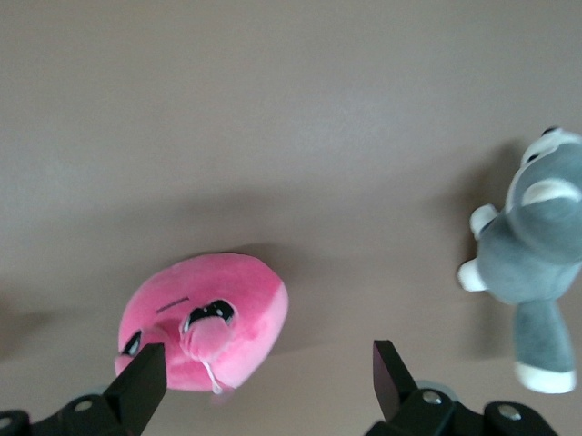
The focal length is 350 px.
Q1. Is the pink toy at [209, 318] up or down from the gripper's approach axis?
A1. Down.

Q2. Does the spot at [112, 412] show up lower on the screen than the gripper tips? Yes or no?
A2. Yes.

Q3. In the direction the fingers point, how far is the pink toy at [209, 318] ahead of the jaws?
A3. 12 centimeters.

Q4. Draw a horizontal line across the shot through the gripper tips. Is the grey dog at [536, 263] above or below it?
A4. Above.

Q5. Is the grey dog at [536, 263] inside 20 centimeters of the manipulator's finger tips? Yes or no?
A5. No.

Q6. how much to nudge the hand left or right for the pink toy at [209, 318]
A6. 6 centimeters left.

